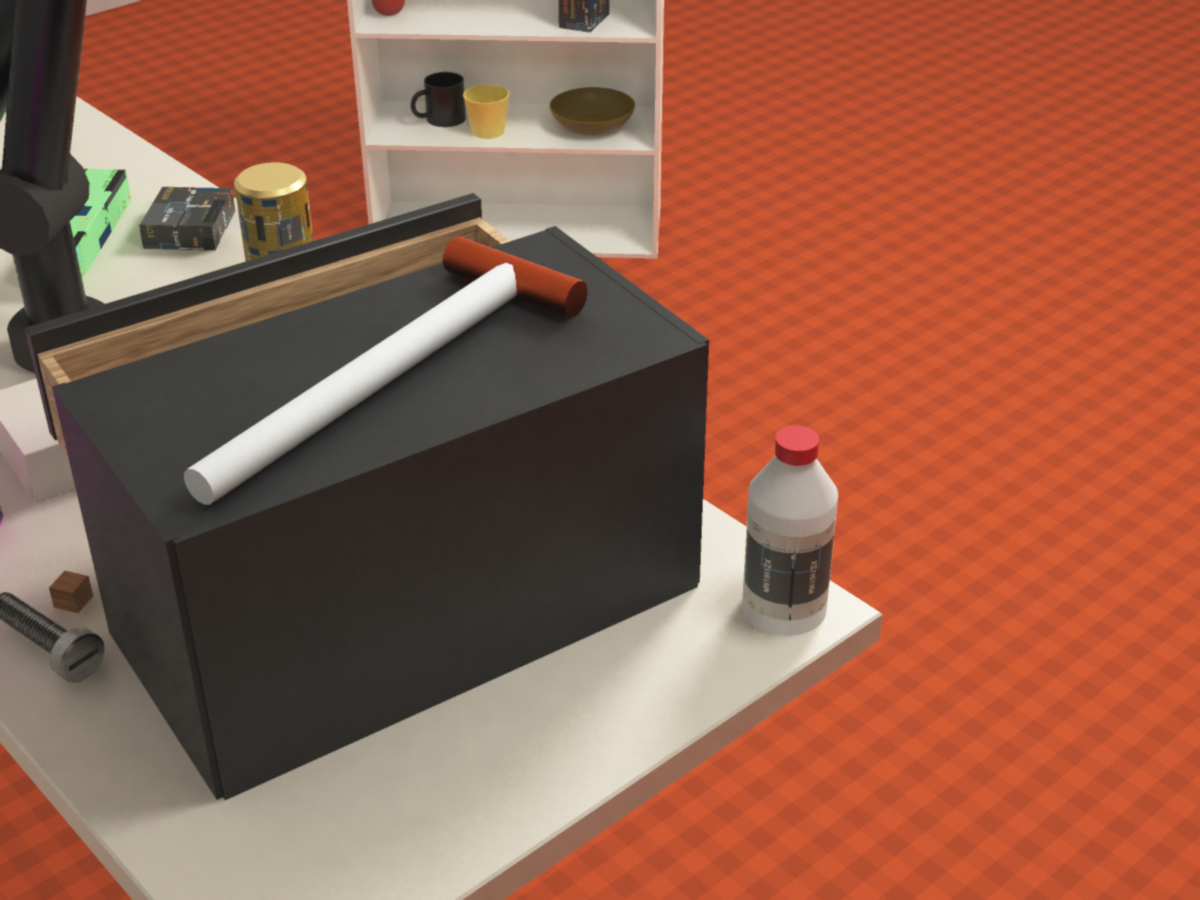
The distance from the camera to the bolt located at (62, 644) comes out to 119 cm.
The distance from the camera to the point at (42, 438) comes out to 137 cm.
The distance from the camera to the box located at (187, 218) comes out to 171 cm.
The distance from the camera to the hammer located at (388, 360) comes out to 111 cm.
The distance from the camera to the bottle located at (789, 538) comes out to 119 cm.
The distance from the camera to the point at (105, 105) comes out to 388 cm.
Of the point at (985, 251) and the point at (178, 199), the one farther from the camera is the point at (985, 251).
